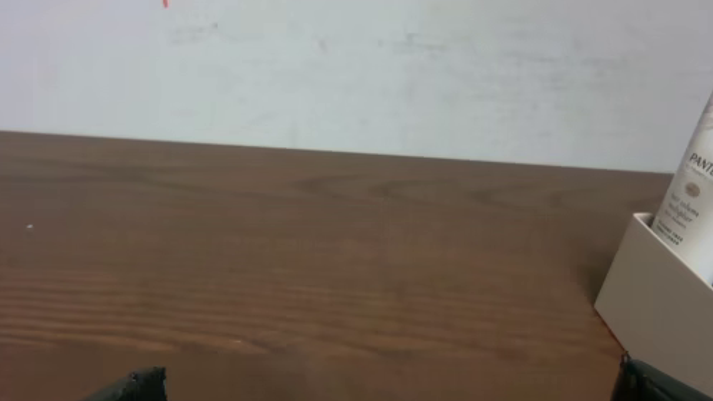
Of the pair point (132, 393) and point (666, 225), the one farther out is point (666, 225).
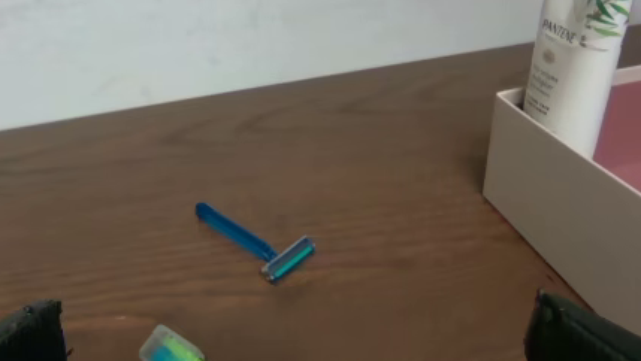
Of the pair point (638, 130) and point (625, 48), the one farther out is point (625, 48).
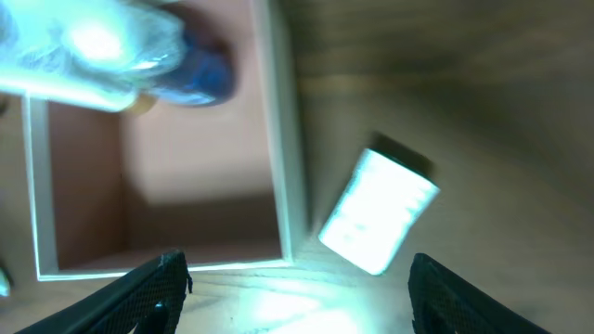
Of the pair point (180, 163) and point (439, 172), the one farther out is point (180, 163).
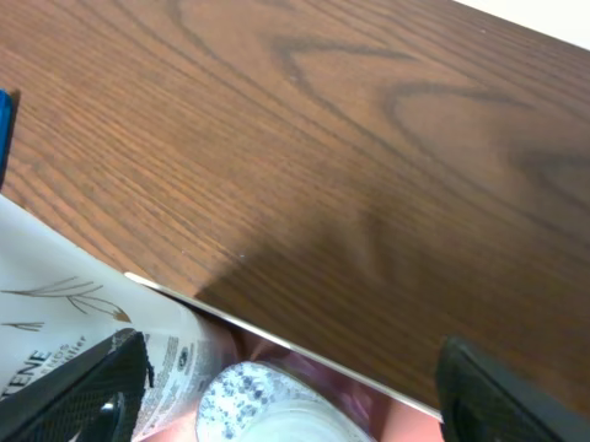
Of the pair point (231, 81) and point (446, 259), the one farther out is point (231, 81).
